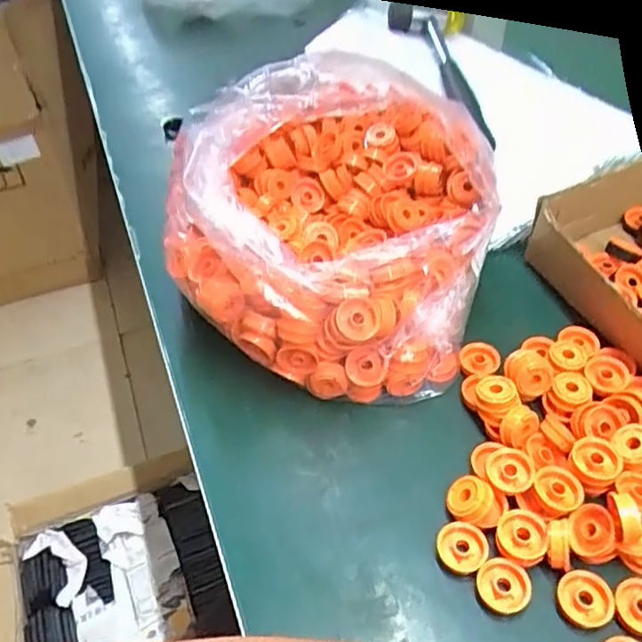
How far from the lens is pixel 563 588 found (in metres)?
0.306

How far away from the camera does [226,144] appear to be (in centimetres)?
36.8

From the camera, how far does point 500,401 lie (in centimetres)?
35.8

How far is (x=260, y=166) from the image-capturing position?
1.535 ft

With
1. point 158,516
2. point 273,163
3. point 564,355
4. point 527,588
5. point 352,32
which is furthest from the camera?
point 158,516

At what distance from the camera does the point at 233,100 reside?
1.157 feet

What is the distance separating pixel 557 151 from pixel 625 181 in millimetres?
146

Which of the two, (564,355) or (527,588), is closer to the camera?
(527,588)

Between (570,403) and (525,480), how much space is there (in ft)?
0.205

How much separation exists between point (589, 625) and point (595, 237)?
11.14 inches

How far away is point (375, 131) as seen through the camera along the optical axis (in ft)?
1.522

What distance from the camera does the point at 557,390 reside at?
0.374m

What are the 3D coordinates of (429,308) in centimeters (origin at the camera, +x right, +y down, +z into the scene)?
(6.5, -0.7, 37.3)

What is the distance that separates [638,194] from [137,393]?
1.183 metres

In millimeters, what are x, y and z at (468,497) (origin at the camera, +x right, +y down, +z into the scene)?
(79, 95, 331)

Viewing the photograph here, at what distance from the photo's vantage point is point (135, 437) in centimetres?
143.7

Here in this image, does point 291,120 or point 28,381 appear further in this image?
point 28,381

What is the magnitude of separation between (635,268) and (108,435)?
1127mm

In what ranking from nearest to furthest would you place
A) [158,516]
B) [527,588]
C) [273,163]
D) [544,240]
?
[527,588], [544,240], [273,163], [158,516]

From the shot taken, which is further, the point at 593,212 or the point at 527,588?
the point at 593,212

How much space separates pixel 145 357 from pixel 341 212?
1.074 metres

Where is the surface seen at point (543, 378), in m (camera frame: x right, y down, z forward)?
(0.134, 0.034, 0.371)

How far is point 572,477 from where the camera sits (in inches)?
13.09
